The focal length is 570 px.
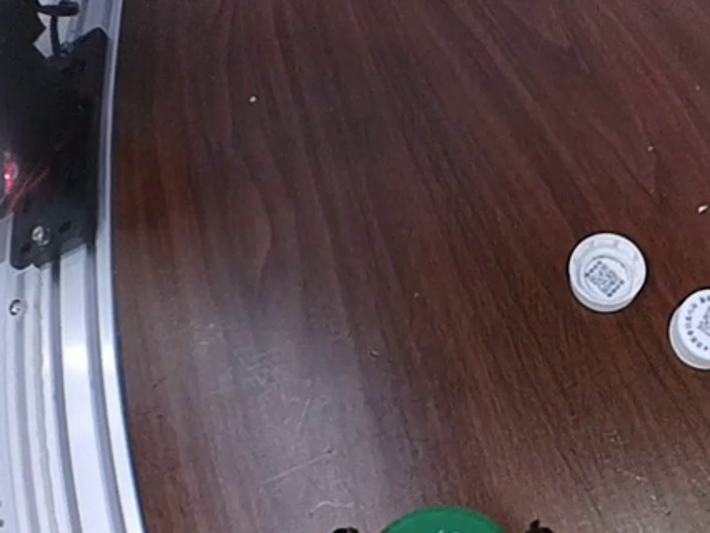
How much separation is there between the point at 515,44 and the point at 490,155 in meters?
0.075

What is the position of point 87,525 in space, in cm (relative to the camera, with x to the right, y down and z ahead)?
(-13.6, 12.7, 24.1)

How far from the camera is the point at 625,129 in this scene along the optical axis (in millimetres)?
240

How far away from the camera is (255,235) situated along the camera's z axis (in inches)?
10.87

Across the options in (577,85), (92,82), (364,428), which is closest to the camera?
(364,428)

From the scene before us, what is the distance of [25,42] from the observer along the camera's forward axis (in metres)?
0.286

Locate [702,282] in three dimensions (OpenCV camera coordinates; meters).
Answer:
(0.143, 0.007, 0.203)

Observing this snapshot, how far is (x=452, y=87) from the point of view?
0.912 ft

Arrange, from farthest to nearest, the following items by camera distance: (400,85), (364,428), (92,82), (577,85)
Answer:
1. (92,82)
2. (400,85)
3. (577,85)
4. (364,428)

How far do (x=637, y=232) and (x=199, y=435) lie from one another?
0.700 feet

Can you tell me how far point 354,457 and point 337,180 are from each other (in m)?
0.130

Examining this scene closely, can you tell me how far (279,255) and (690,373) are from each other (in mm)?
189

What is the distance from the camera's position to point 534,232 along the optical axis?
0.234 m

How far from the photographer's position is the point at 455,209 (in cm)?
25.0

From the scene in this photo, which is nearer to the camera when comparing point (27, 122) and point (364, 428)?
point (364, 428)

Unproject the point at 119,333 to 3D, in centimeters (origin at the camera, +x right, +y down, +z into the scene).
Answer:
(-12.4, 3.5, 27.9)

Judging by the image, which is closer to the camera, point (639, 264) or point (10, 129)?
point (639, 264)

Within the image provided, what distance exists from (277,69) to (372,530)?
0.253 m

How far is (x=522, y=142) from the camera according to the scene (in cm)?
25.3

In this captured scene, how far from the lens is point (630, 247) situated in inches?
8.17

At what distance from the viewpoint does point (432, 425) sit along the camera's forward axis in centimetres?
21.6

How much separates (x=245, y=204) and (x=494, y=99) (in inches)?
5.35

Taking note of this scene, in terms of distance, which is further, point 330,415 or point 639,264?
point 330,415
